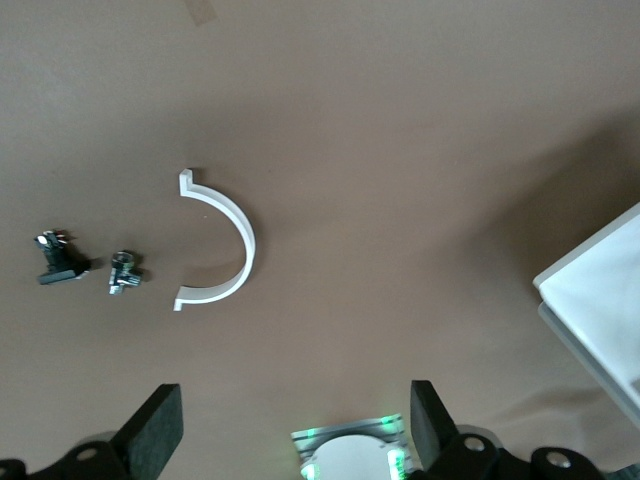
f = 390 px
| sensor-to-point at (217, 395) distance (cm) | 61.5 |
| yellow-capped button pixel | not found |
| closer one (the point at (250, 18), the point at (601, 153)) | point at (250, 18) |
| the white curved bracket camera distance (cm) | 45.9 |
